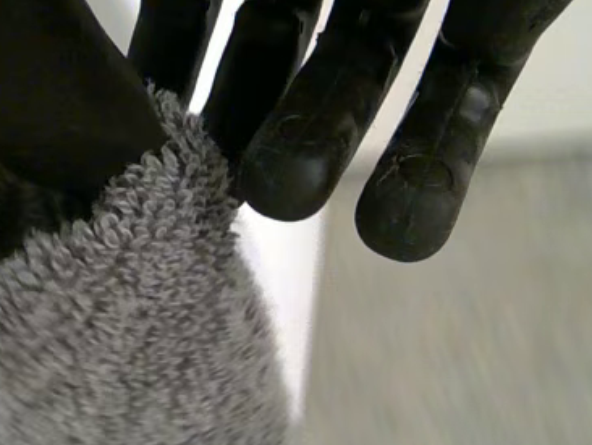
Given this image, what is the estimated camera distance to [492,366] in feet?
2.33

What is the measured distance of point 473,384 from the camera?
0.70m

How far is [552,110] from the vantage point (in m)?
0.81

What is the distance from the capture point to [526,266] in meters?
0.78

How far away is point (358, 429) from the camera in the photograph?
2.300 feet

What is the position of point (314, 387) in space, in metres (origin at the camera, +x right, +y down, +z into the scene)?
(0.021, 0.192, 0.741)

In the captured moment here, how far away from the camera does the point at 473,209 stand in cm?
84.1

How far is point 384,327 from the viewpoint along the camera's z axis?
30.27 inches

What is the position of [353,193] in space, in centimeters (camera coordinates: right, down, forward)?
(7.6, -3.9, 90.5)

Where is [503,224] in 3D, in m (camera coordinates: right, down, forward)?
(0.249, 0.003, 0.818)

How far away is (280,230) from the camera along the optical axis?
0.68 m

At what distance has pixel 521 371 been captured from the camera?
700 millimetres
